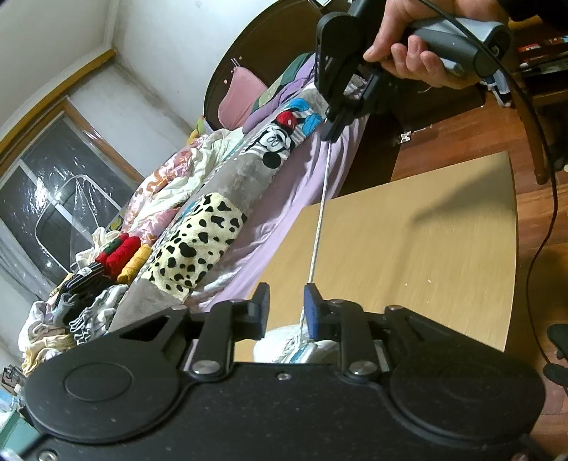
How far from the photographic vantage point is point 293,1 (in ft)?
3.501

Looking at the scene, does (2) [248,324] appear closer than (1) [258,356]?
Yes

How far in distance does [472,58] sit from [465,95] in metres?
1.073

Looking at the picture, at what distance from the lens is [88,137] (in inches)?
79.21

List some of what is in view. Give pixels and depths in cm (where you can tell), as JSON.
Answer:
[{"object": "lilac sheet", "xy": [284, 213], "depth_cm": 77.2}, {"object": "chair leg", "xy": [533, 142]}, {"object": "light wooden table", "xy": [408, 248], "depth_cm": 32.7}, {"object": "white lace", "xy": [319, 227]}, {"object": "black cable", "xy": [554, 208]}, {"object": "patchwork blanket", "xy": [198, 248], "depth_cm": 62.8}]

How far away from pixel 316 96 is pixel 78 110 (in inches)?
100.98

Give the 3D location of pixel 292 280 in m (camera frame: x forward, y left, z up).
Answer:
(0.492, -0.015, -0.093)

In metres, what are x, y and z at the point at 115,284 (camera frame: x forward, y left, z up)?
(0.752, 0.566, -0.182)

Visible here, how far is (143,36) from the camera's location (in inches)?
68.07

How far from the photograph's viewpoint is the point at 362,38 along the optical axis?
0.615 ft

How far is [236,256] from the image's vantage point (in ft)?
2.218

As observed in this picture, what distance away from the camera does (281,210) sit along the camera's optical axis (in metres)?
0.776

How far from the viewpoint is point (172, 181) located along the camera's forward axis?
1.529m

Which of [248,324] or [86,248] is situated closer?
[248,324]

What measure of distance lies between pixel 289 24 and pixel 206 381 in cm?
164.5

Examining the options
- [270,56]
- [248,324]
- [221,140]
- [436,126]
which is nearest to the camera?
[248,324]

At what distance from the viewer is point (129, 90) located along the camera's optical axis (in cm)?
226.2

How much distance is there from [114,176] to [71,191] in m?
0.485
